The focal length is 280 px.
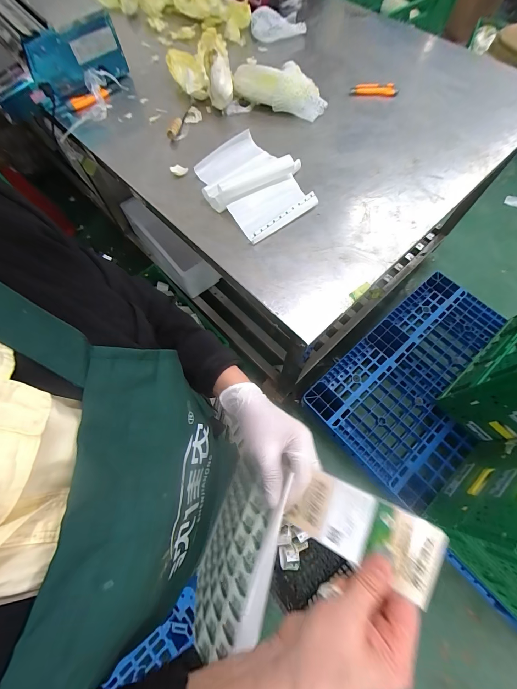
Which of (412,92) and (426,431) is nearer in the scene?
(412,92)

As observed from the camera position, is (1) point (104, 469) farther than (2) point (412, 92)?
No

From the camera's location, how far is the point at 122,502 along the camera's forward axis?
207 mm

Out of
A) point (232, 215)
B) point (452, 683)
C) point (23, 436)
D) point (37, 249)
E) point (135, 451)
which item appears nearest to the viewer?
point (23, 436)

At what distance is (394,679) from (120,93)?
157.4 cm

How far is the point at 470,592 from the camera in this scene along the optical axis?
1.056 m

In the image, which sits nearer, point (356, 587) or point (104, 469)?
point (104, 469)

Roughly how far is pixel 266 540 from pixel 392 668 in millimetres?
118

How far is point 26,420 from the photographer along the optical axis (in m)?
0.153

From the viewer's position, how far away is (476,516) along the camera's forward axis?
2.748ft

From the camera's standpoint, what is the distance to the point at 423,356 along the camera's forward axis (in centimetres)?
131.3

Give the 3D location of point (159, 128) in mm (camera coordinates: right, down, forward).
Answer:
(-328, -720, 933)

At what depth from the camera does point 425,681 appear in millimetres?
1008

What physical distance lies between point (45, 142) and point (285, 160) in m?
1.946

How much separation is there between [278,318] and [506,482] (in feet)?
2.864

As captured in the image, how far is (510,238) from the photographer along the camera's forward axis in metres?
1.660

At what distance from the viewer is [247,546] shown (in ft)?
0.946

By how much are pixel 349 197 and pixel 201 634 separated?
89.0 cm

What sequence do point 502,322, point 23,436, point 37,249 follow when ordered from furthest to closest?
1. point 502,322
2. point 37,249
3. point 23,436

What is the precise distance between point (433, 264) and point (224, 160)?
4.599 ft

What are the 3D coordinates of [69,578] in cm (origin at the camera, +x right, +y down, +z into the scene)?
(-11.6, 14.4, 17.3)

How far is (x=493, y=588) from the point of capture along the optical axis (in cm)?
92.1

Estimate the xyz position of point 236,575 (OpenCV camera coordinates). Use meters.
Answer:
(-0.022, 0.230, 0.281)
